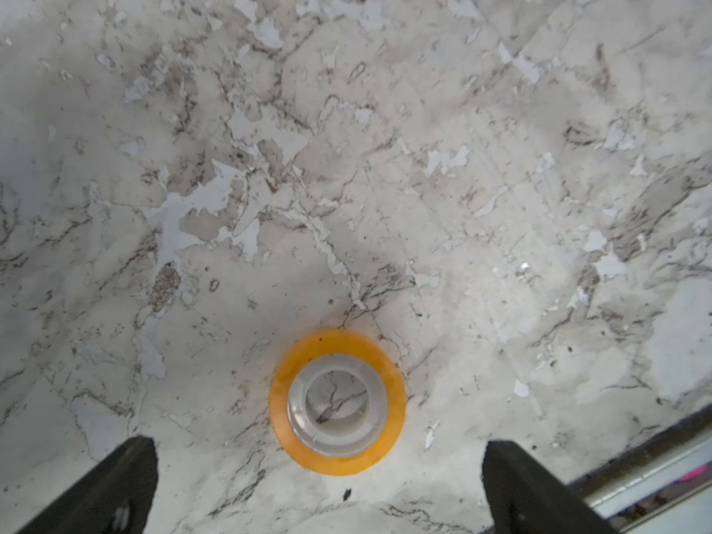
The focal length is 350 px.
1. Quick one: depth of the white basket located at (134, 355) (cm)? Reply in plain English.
I can't answer that: there isn't a white basket in the photo.
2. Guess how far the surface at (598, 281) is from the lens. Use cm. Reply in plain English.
Depth: 15.6 cm.
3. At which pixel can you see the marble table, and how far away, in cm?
(353, 156), 13.6 cm
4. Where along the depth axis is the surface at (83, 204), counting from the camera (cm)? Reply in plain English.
I'd estimate 12.4 cm.
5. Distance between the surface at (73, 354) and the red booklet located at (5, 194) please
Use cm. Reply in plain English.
I don't see the red booklet anywhere in the frame.
